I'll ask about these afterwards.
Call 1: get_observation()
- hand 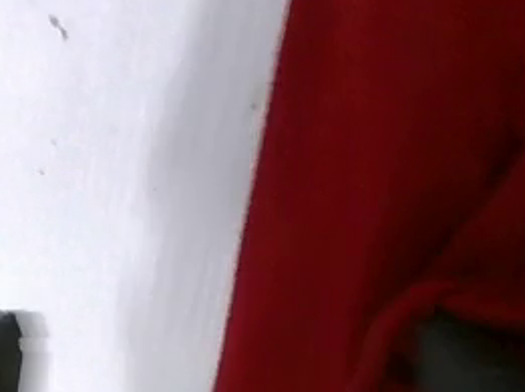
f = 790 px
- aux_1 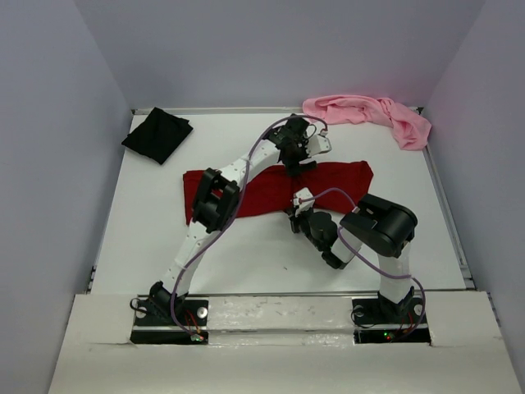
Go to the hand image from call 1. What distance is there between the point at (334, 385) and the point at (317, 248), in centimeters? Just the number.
3.1

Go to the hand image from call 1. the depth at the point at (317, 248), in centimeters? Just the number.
16.1

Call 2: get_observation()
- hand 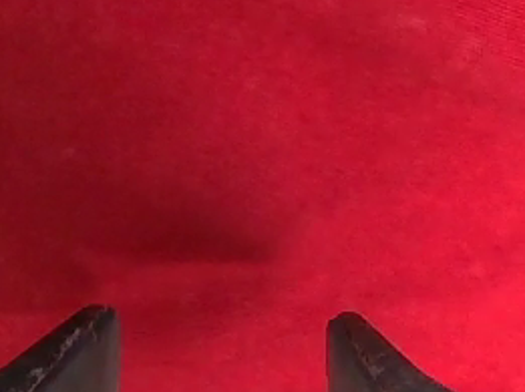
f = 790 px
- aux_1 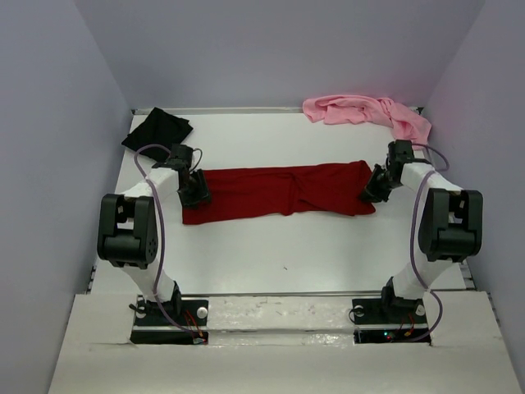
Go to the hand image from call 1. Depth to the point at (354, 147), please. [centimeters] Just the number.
15.1

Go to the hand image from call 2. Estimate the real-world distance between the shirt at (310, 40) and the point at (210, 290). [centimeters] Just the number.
5.5

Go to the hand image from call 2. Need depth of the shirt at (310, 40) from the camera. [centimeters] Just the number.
13.7

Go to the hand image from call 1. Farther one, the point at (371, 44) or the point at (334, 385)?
point at (334, 385)

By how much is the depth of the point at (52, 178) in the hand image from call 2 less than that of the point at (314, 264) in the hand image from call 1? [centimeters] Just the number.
2.3

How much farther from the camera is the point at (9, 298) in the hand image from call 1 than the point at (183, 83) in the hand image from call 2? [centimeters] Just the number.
6.9

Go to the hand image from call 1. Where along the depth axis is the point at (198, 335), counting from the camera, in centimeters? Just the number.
18.6

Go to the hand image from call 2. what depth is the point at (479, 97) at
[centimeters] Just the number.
14.8

